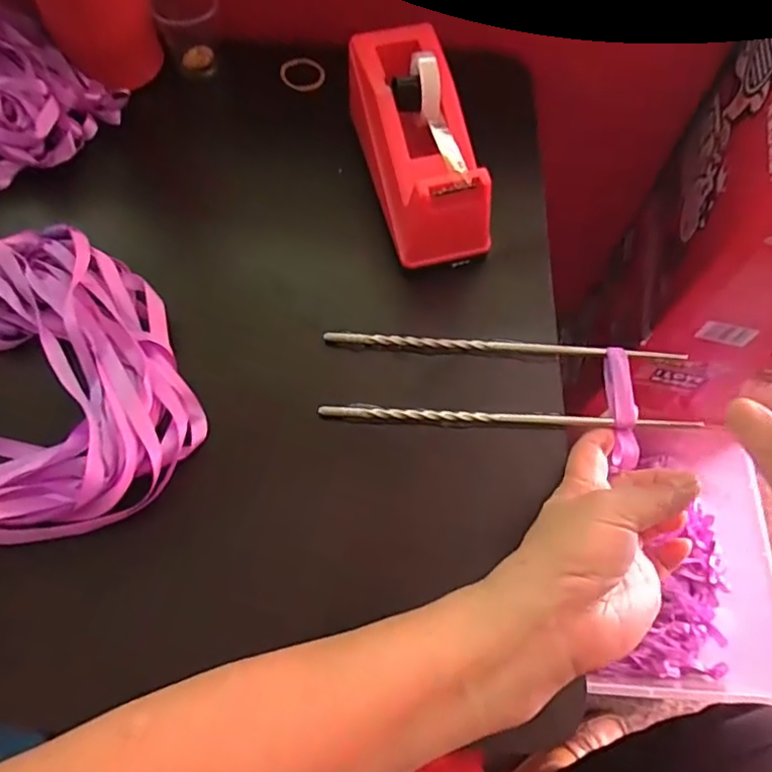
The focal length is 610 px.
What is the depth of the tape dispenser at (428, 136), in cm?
39.8
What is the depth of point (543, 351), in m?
0.365
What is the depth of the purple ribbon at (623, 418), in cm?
36.3
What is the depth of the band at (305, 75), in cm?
48.6
